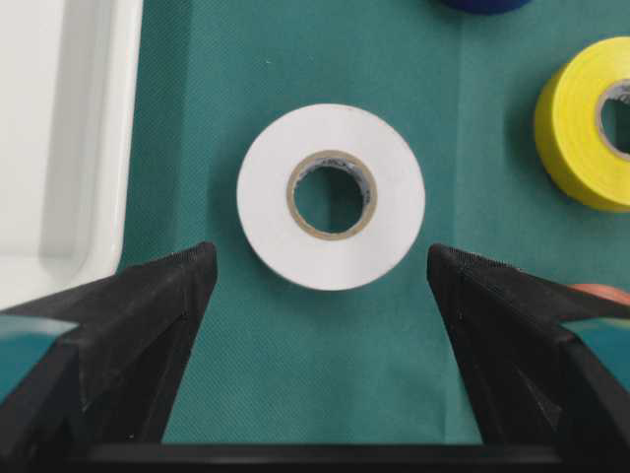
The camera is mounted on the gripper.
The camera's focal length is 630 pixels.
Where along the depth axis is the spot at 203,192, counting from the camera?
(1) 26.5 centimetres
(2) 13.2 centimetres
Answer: 1
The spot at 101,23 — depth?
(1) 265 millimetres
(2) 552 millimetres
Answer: 1
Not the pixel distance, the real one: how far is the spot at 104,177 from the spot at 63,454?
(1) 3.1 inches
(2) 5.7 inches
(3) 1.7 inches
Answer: 2
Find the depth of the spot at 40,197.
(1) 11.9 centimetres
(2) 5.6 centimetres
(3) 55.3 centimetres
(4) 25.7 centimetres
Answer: 4
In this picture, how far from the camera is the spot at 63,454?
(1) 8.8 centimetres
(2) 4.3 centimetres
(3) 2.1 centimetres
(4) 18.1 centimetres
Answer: 1
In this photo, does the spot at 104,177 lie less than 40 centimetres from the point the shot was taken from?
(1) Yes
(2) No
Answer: 1
